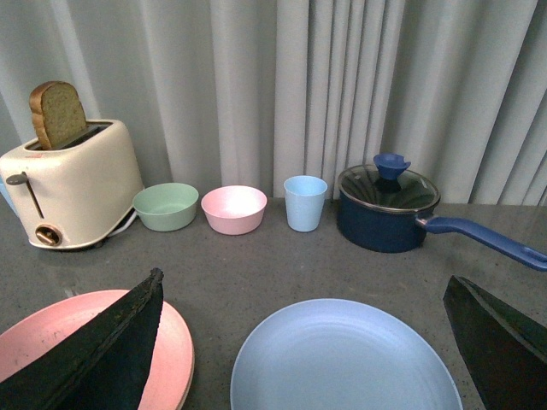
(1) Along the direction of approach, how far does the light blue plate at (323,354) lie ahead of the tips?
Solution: 176 millimetres
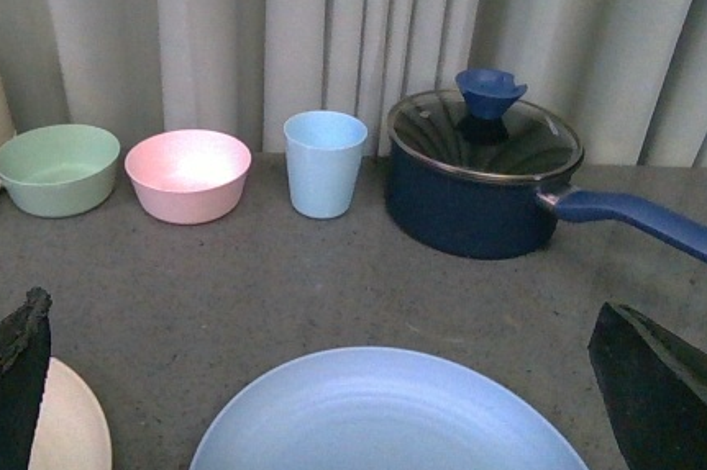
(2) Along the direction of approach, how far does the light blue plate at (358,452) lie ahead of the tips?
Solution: 176 millimetres
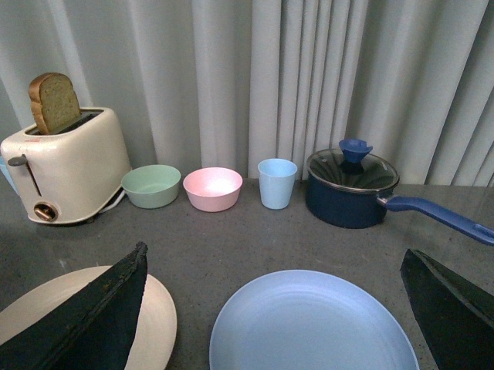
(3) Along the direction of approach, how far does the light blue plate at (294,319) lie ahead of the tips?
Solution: 176 millimetres
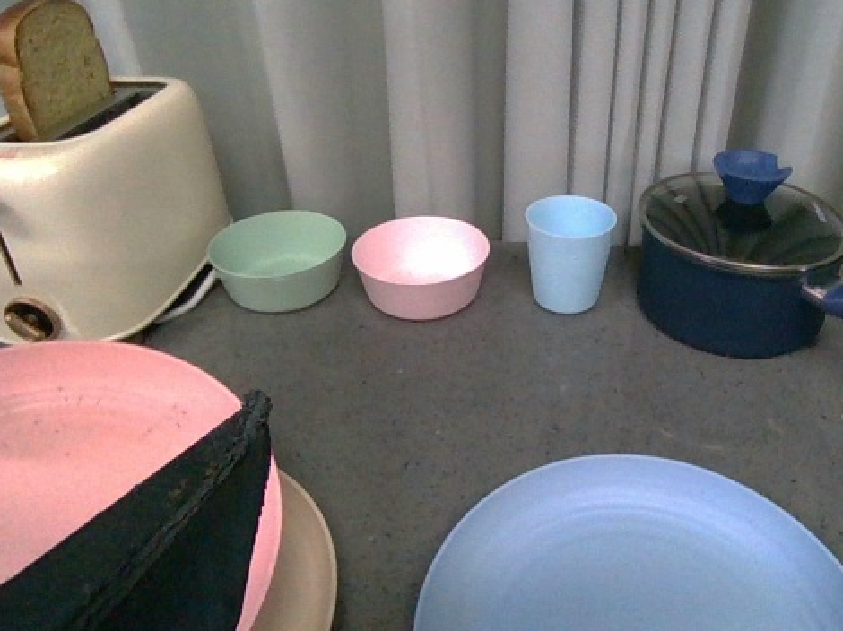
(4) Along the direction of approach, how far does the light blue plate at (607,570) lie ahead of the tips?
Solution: 175 millimetres
